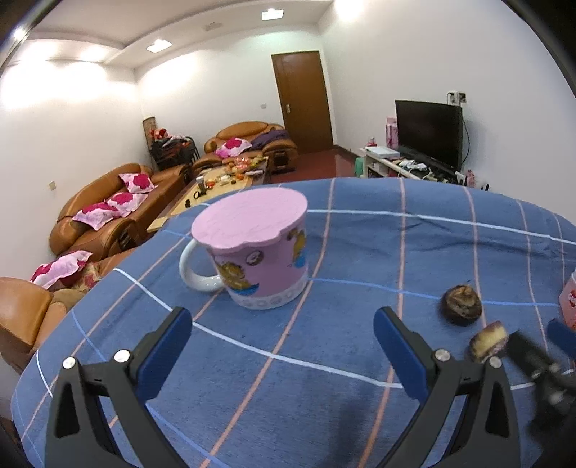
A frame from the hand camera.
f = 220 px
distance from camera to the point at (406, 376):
6.6 centimeters
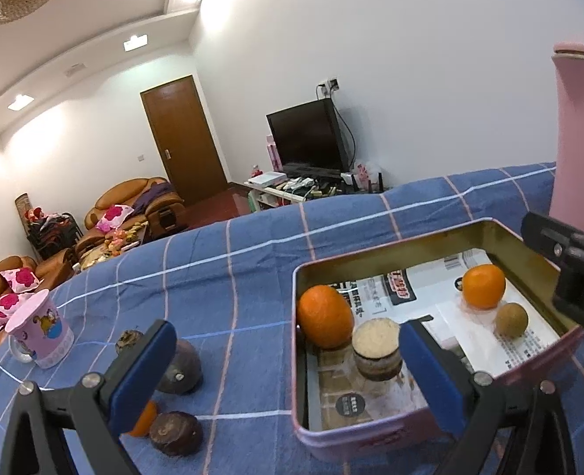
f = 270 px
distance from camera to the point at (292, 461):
12.0 centimeters
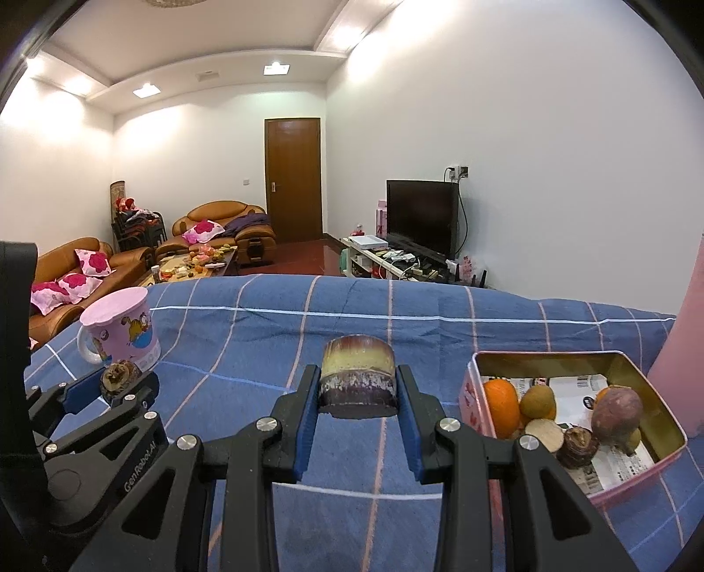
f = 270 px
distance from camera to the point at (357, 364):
10.3 centimeters
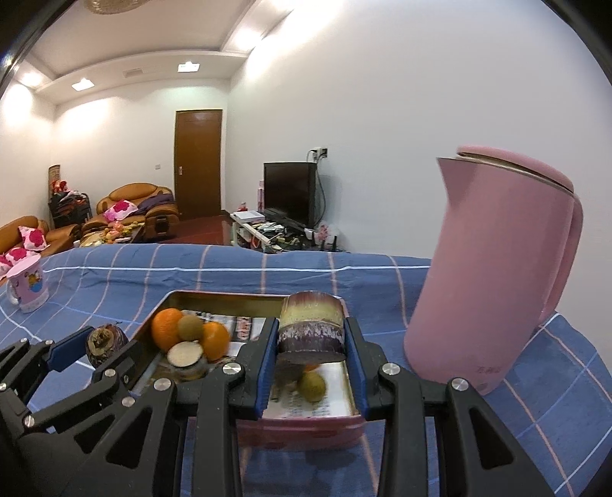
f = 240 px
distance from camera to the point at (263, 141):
236.7 centimeters
